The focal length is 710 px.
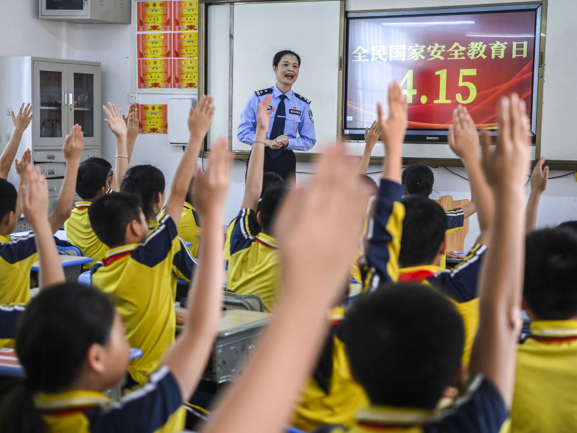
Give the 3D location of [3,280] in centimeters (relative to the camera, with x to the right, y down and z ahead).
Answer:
(-104, 23, 257)

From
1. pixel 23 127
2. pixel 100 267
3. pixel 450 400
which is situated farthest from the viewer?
pixel 23 127

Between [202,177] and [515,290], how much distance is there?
492 mm

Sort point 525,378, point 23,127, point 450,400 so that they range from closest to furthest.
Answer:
point 450,400
point 525,378
point 23,127

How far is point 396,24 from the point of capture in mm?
5994

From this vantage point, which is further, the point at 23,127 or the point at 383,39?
the point at 383,39

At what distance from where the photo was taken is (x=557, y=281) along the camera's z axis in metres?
1.55

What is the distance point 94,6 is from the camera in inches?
267

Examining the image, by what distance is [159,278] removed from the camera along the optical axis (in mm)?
2298

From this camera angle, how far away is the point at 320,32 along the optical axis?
245 inches

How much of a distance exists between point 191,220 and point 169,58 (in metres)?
3.30

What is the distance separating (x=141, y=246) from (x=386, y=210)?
1.05 metres

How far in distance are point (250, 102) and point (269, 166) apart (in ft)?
1.92

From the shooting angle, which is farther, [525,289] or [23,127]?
[23,127]

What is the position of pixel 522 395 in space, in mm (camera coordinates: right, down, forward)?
(479, 366, 1455)

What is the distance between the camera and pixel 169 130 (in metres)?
6.99

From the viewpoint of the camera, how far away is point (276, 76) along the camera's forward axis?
252 inches

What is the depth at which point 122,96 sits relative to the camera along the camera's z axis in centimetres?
728

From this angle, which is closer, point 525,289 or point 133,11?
point 525,289

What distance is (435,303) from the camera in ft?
3.16

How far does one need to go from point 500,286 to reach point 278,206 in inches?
69.6

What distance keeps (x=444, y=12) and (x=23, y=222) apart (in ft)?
12.5

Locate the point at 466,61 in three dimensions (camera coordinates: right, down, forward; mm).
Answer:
(1467, -1270, 5840)
